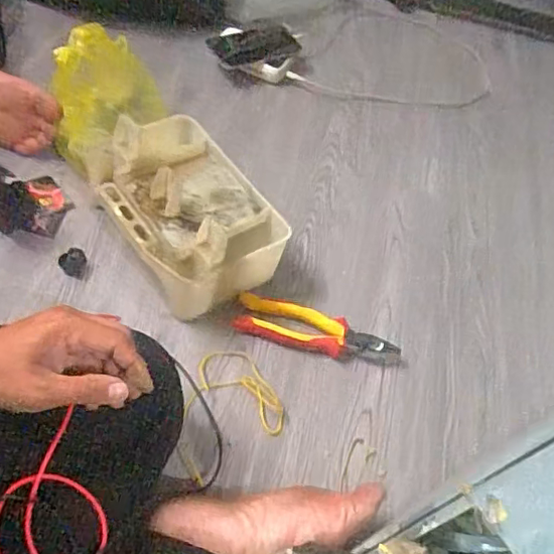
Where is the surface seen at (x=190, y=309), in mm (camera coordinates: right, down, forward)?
(-104, 40, 700)

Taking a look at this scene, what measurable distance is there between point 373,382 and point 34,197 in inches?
19.36

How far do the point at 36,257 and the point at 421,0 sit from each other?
1005 millimetres

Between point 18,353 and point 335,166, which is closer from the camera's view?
point 18,353

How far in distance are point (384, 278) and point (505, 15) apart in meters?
0.79

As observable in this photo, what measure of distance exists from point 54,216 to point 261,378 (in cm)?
34.4

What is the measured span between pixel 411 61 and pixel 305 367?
0.74 metres

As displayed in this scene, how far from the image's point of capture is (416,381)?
28.98 inches

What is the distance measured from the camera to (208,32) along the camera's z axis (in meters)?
1.04

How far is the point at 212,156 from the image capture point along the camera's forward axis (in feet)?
2.53

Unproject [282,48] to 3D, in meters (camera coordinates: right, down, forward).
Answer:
(0.008, -0.395, 1.048)

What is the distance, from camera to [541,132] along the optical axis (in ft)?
3.76

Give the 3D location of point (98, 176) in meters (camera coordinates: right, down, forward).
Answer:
(-0.240, -0.134, 0.778)

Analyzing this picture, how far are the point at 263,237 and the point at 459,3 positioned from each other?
88.4cm

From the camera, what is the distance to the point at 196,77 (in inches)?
40.01

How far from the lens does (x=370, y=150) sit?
3.159 feet

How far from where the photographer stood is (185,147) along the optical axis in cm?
77.3

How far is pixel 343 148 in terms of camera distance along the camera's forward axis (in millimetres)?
940

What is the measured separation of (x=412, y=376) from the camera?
738mm

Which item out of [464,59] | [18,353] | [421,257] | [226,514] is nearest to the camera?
[18,353]

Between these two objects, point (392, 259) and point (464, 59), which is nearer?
point (392, 259)

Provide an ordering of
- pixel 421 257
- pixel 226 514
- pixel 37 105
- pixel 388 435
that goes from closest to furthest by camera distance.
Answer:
pixel 226 514, pixel 388 435, pixel 37 105, pixel 421 257

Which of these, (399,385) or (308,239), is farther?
(308,239)
